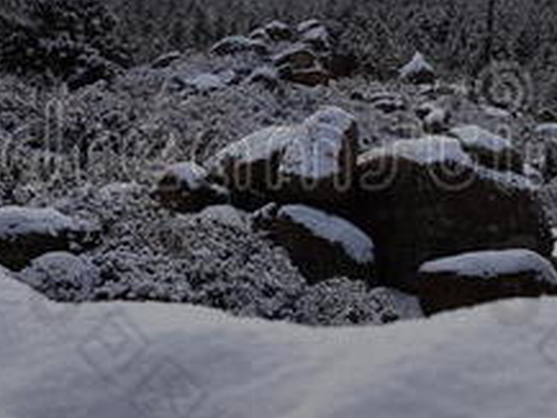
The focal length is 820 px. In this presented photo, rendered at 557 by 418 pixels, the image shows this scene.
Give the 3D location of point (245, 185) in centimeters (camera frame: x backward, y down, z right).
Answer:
(-1264, -38, -48)

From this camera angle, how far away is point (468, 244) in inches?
444

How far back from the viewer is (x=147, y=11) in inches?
2474

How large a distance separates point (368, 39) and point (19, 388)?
4083 cm

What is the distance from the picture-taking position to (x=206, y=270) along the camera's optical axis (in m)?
9.70

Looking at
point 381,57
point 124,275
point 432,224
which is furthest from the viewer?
point 381,57

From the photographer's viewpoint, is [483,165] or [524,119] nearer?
[483,165]

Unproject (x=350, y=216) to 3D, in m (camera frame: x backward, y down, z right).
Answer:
(-12.04, 0.10, 1.08)

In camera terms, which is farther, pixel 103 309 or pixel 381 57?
pixel 381 57

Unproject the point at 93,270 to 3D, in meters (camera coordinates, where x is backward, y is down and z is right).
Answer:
(-9.37, 0.65, -2.00)

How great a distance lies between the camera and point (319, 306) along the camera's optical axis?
9.53 meters

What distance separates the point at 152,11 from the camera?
66.5 metres

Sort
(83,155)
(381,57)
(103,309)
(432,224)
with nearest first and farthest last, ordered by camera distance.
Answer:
1. (103,309)
2. (432,224)
3. (83,155)
4. (381,57)

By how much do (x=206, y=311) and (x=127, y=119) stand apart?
1537 centimetres

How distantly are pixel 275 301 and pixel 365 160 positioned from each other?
3435mm

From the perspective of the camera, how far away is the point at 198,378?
4.68m

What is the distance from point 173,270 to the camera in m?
9.54

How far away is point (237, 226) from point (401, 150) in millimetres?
2663

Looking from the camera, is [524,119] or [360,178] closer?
[360,178]

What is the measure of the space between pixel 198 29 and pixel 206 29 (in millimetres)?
537

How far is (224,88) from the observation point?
82.7 ft

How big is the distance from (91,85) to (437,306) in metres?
19.3

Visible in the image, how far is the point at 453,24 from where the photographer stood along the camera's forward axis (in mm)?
69095
